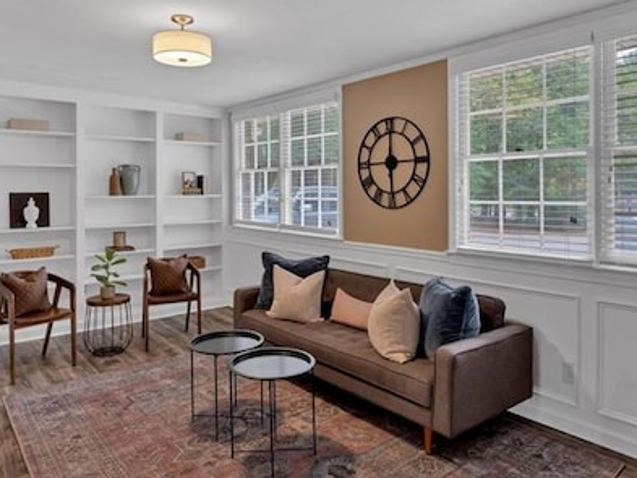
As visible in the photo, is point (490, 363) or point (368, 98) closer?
point (490, 363)

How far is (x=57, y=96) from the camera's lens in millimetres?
5121

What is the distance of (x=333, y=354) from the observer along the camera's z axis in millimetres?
3403

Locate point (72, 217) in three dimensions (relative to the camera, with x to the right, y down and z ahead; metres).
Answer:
(-2.63, -0.23, 5.46)

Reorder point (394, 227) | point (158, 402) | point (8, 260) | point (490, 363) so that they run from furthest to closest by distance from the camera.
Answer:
point (8, 260), point (394, 227), point (158, 402), point (490, 363)

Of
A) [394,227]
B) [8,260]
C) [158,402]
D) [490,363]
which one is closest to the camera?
[490,363]

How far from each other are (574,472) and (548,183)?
5.43 ft

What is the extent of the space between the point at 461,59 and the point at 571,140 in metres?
1.00

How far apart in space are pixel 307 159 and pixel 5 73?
113 inches

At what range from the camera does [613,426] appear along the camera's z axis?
3.02 meters

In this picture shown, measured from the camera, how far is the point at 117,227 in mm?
5697

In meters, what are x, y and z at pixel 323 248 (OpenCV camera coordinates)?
(0.05, 0.09, 5.03)

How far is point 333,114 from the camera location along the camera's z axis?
4.91 meters

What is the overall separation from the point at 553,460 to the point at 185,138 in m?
4.97

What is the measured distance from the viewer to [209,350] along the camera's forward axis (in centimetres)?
314

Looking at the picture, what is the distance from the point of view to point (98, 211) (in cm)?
580

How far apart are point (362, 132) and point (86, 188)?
123 inches

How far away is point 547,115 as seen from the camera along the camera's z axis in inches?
128

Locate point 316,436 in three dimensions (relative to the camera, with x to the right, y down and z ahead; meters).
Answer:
(-0.01, 1.15, 3.09)

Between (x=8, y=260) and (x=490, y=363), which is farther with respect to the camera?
(x=8, y=260)

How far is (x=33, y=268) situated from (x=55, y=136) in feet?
4.56

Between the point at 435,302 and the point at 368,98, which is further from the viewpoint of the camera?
the point at 368,98

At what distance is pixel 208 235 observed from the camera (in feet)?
21.8
